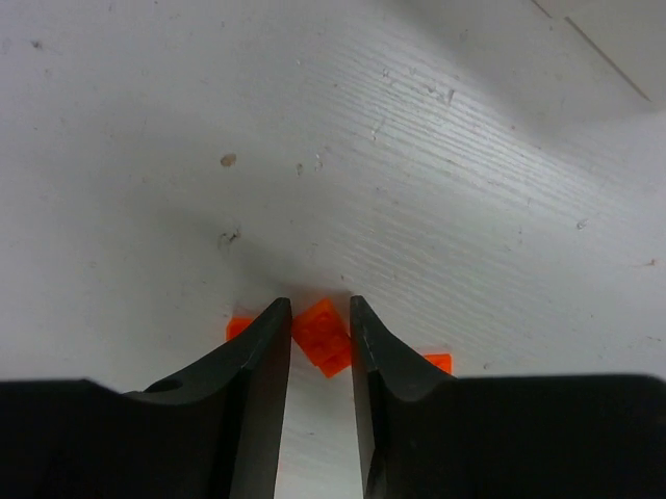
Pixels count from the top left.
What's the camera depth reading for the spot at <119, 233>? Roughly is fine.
145 millimeters
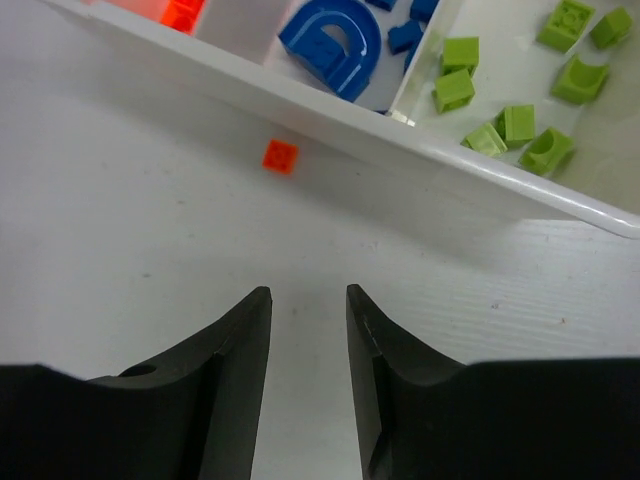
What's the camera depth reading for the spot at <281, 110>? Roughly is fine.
167 millimeters
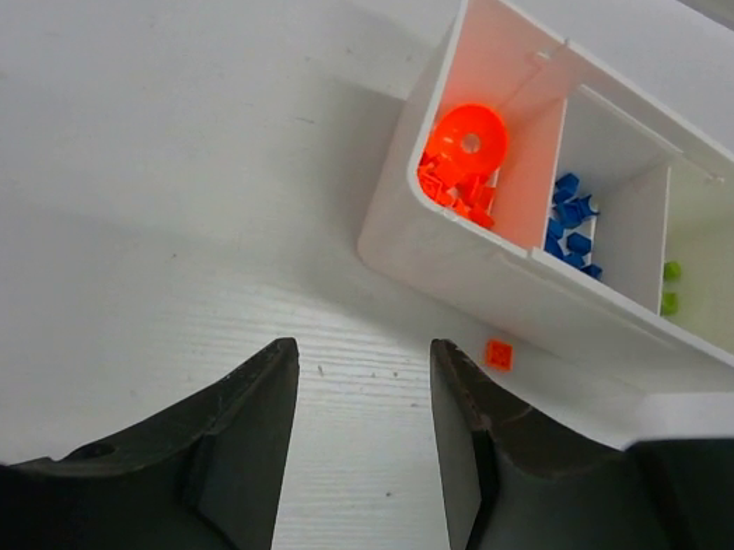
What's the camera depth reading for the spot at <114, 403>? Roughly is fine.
245 millimeters
